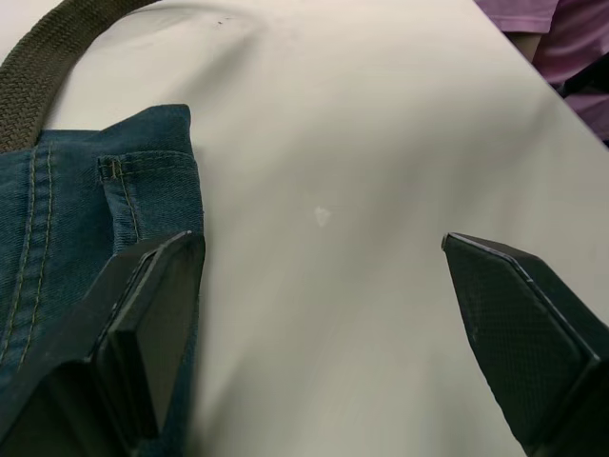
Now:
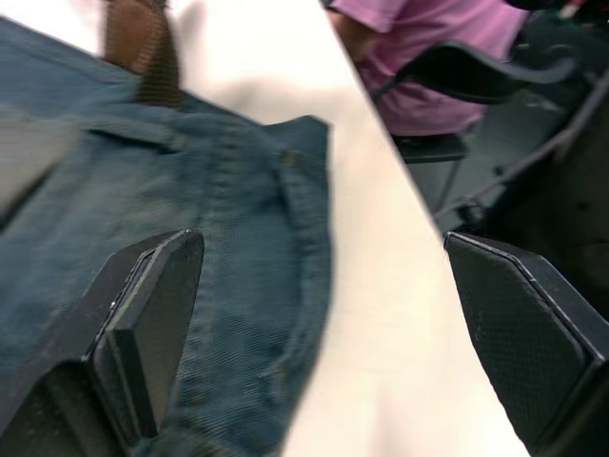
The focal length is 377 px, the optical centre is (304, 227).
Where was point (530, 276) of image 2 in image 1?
on the gripper
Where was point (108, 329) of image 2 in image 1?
on the gripper
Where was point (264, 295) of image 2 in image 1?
out of view
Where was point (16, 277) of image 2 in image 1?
out of view
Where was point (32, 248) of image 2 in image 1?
out of view
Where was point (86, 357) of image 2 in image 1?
on the gripper
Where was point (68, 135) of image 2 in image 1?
hidden
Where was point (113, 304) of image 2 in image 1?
on the gripper
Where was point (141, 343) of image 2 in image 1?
on the gripper
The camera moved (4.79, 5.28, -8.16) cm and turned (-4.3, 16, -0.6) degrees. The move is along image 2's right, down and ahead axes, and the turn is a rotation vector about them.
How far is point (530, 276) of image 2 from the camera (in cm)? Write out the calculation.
In image 1: it moves with the camera, so can't triangulate
Depth ≈ 7.0 cm
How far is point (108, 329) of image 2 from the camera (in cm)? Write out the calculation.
In image 1: it moves with the camera, so can't triangulate
Depth ≈ 5.6 cm
